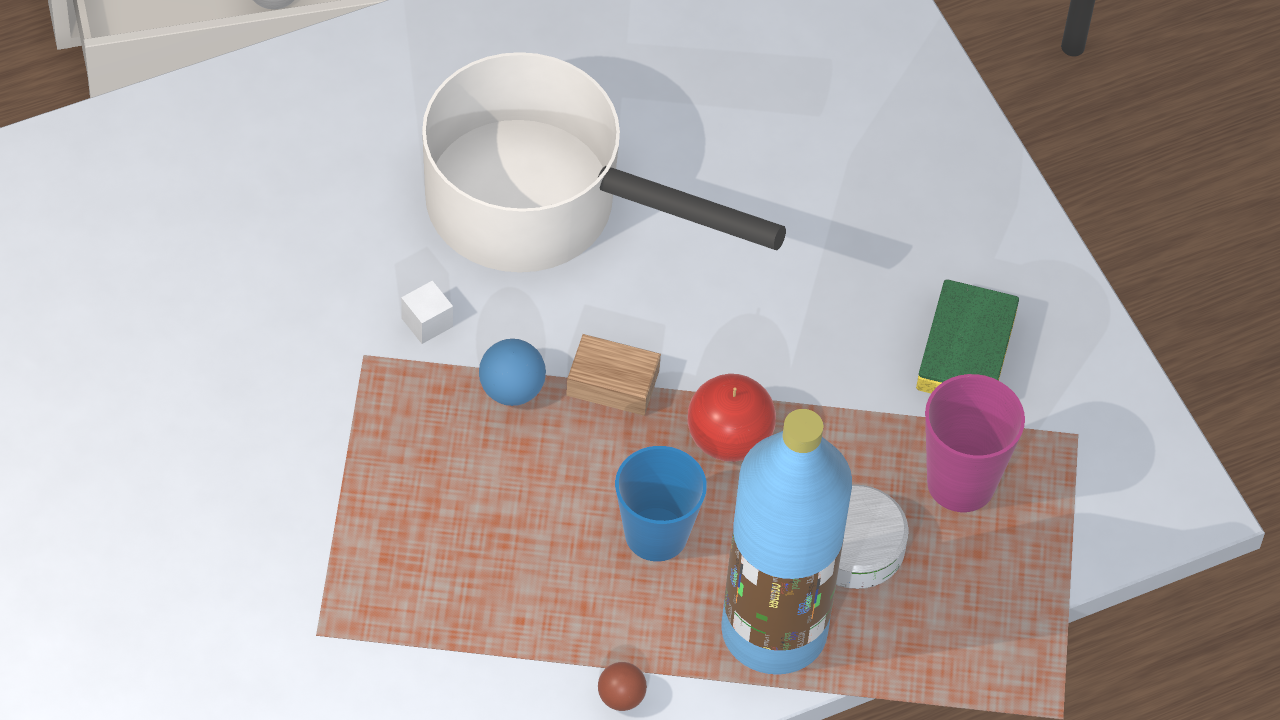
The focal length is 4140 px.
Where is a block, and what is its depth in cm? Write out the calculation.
Position in the image: (613, 374)
Edge pixels: (572, 364), (654, 385)
Apparent size = √((654 − 572)² + (385 − 364)²) = 85 px
Actual size ≈ 7.2 cm
Distance = focal length × actual size ÷ apparent size = 4140 × 7.2 ÷ 85 = 350.7 cm
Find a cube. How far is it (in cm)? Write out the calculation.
Position in the image: (427, 312)
Edge pixels: (415, 290), (439, 333)
Apparent size = √((439 − 415)² + (333 − 290)²) = 49 px
Actual size ≈ 4.2 cm
Distance = focal length × actual size ÷ apparent size = 4140 × 4.2 ÷ 49 = 354.9 cm
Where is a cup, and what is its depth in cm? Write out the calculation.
Position in the image: (659, 500)
Edge pixels: (653, 446), (675, 555)
Apparent size = √((675 − 653)² + (555 − 446)²) = 111 px
Actual size ≈ 9.3 cm
Distance = focal length × actual size ÷ apparent size = 4140 × 9.3 ÷ 111 = 346.9 cm
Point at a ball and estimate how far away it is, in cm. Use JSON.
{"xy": [622, 686], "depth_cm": 333.3}
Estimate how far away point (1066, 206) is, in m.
4.757
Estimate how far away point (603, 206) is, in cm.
358.5
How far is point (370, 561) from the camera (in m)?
3.429
